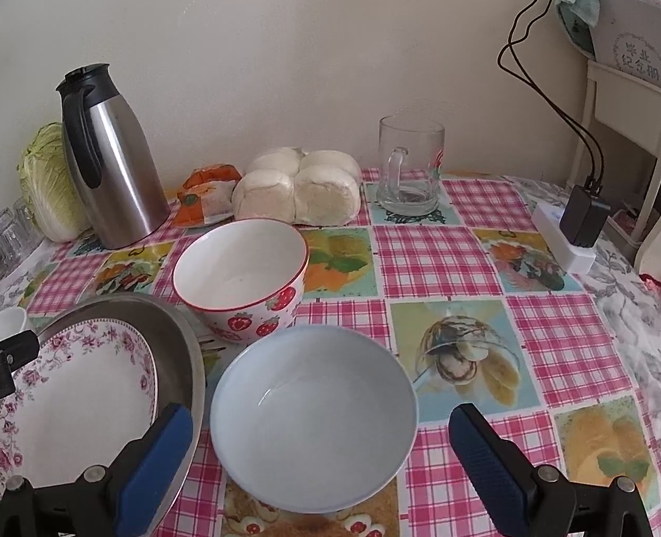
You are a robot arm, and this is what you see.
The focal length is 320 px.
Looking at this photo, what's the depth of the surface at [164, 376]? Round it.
Approximately 17 cm
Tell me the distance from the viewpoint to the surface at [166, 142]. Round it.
Approximately 50 cm
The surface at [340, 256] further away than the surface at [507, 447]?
Yes
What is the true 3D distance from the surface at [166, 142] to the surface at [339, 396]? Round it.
Approximately 54 cm
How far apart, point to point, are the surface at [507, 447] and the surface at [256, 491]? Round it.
Approximately 12 cm
